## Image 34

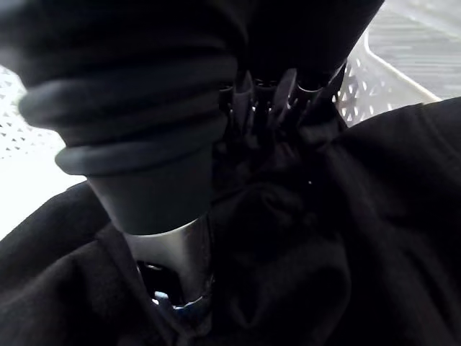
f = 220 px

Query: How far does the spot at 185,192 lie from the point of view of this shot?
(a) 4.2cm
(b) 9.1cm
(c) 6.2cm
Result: (c) 6.2cm
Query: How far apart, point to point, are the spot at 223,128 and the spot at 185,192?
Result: 2.2cm
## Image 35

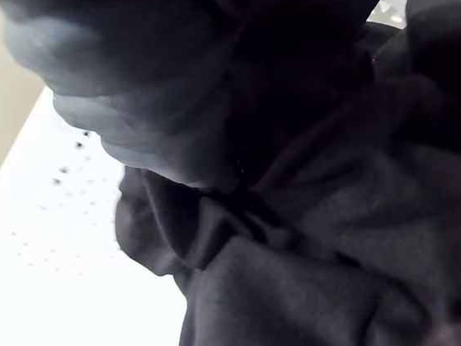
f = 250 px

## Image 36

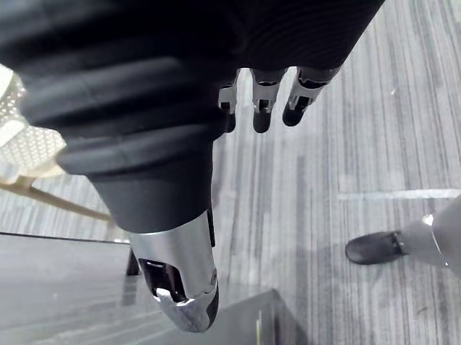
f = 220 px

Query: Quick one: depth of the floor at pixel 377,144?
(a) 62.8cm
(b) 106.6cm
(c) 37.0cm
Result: (a) 62.8cm
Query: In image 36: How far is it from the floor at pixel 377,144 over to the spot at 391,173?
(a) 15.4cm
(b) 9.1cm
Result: (b) 9.1cm
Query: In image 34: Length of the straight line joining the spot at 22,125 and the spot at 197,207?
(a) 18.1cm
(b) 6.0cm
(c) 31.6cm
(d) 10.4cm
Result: (a) 18.1cm
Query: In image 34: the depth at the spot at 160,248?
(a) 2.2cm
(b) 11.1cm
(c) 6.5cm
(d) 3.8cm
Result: (c) 6.5cm
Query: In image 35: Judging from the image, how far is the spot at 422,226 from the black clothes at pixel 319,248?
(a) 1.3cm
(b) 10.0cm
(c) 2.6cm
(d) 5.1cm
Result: (c) 2.6cm
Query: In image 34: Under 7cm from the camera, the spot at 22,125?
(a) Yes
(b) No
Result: (b) No
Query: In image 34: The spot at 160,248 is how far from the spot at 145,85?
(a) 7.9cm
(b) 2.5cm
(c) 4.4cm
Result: (c) 4.4cm
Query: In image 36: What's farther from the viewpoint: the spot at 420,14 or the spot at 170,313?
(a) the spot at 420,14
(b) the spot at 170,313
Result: (a) the spot at 420,14
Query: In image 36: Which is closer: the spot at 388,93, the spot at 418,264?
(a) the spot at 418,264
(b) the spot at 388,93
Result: (a) the spot at 418,264
